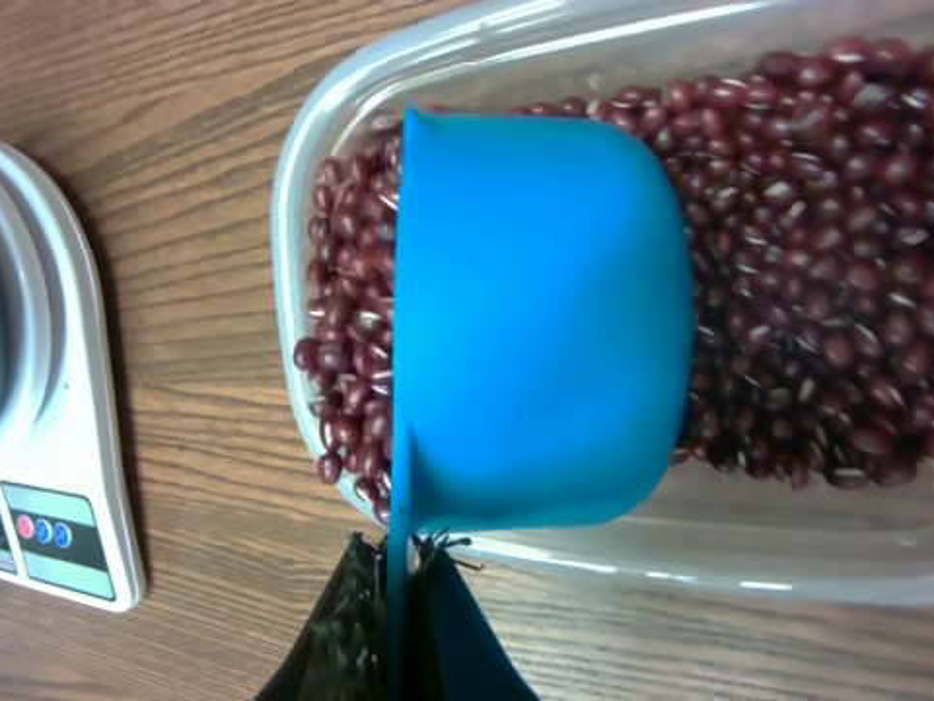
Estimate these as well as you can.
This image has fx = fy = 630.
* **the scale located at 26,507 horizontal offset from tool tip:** 7 in left
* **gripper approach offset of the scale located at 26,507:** 7 in
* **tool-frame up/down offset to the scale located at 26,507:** 5 in down
